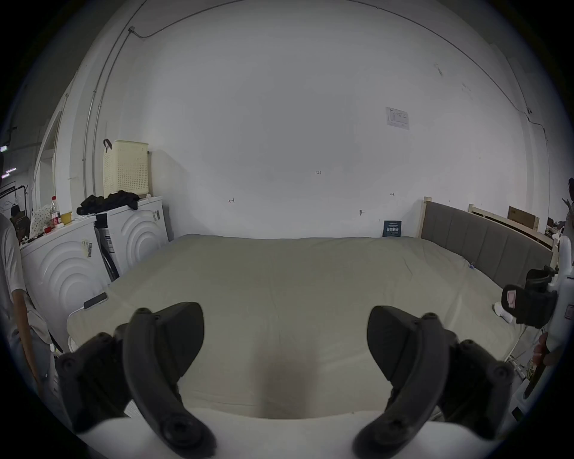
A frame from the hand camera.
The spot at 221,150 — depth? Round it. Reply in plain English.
The camera sees the spot at 221,150 at a depth of 113 centimeters.
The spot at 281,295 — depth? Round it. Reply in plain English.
The camera sees the spot at 281,295 at a depth of 59 centimeters.
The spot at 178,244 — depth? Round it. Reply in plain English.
The camera sees the spot at 178,244 at a depth of 104 centimeters.
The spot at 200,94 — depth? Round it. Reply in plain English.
The camera sees the spot at 200,94 at a depth of 98 centimeters.
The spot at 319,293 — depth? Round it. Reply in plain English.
The camera sees the spot at 319,293 at a depth of 60 centimeters.
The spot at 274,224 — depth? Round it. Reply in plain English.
The camera sees the spot at 274,224 at a depth of 127 centimeters.
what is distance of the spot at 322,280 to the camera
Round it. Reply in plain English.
The camera is separated from the spot at 322,280 by 69 centimeters.
